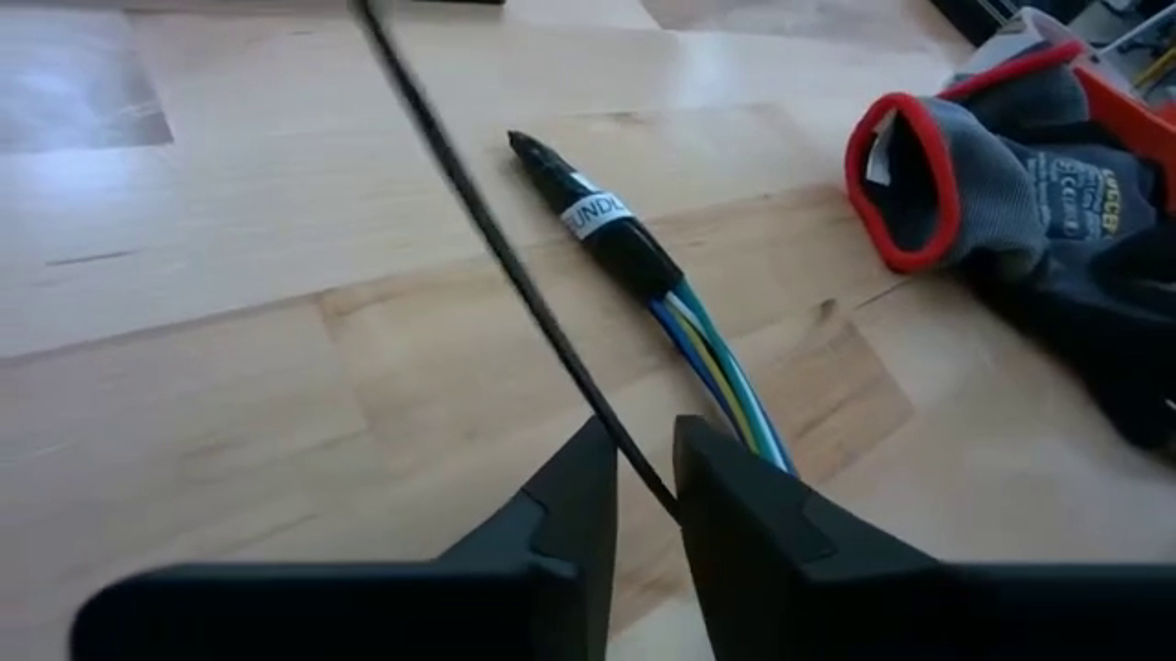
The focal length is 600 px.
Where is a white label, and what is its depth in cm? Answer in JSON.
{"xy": [598, 210], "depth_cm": 17.1}
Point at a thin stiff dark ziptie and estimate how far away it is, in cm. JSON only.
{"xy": [397, 72], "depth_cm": 18.3}
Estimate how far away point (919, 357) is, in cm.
22.0
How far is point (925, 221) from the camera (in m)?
0.234
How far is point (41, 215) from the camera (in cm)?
11.9
